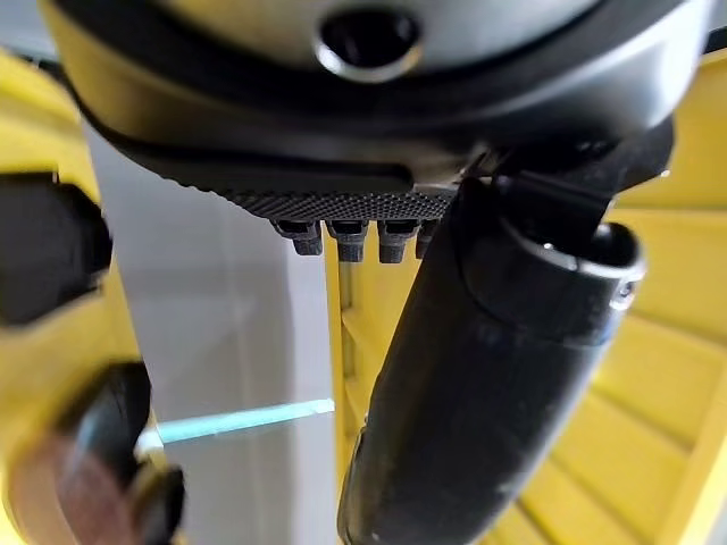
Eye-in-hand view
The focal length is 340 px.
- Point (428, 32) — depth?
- 4 centimeters.
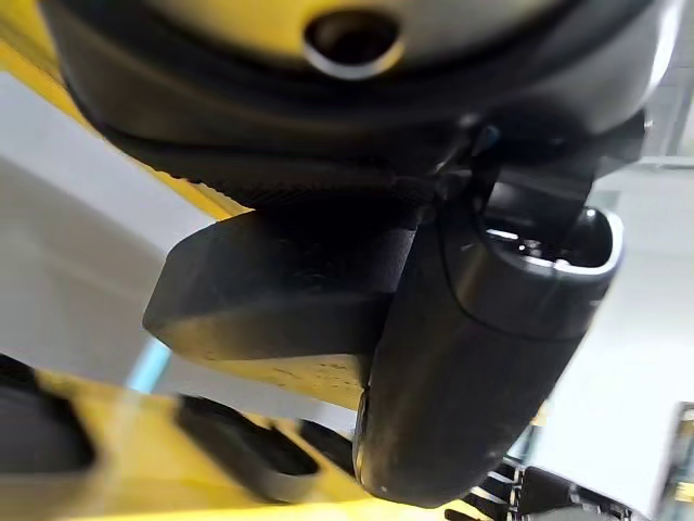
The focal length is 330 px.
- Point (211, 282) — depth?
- 9 centimeters.
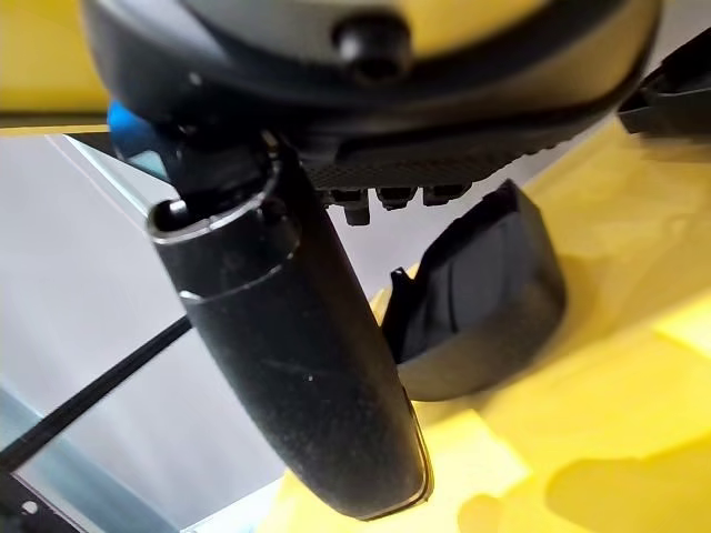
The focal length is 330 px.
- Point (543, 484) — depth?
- 13 centimeters.
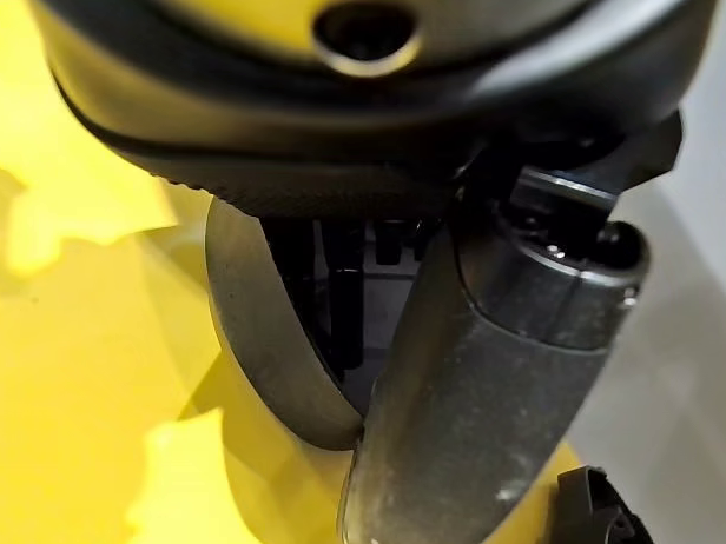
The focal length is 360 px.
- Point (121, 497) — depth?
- 9 centimeters.
